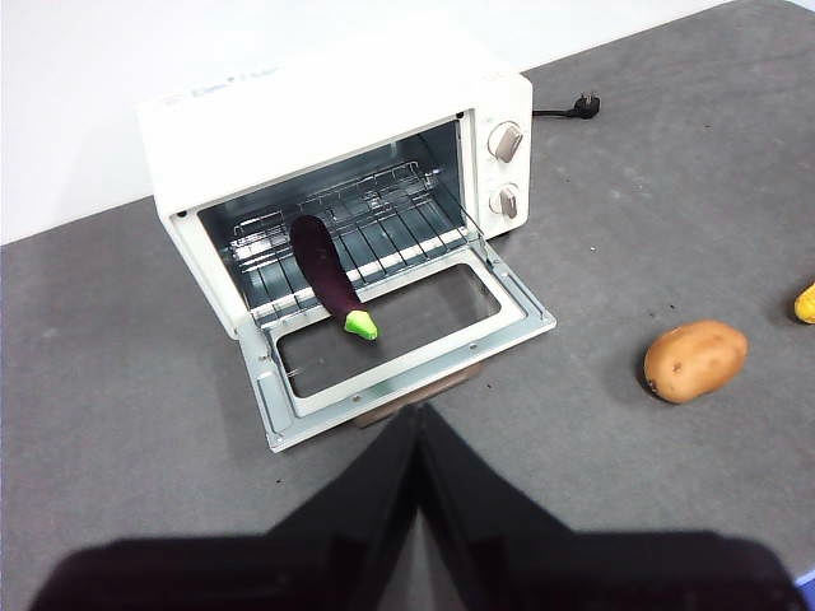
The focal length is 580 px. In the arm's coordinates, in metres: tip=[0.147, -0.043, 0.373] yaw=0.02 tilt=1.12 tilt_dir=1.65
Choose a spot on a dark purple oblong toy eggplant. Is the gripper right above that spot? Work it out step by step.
Dark purple oblong toy eggplant: at (325, 270)
Going straight down, the gripper lands: below the picture
Error right in the picture ~ -0.118 m
Error up in the picture ~ 0.330 m
Picture right, in the arm's axes = (cos(yaw), sin(yaw)) = (cos(0.02), sin(0.02)) = (1.000, 0.020)
Picture up, in the arm's axes = (-sin(yaw), cos(yaw)) = (-0.020, 1.000)
Move = error right * picture right + error up * picture up = -0.118 * (1.000, 0.020) + 0.330 * (-0.020, 1.000) = (-0.125, 0.328) m
Goal = tip + move = (0.147, -0.043) + (-0.125, 0.328) = (0.022, 0.285) m
Length of the move = sqrt((-0.125)**2 + 0.328**2) = 0.351 m
Lined up (within 0.02 m)? 0.351 >= 0.02, so no
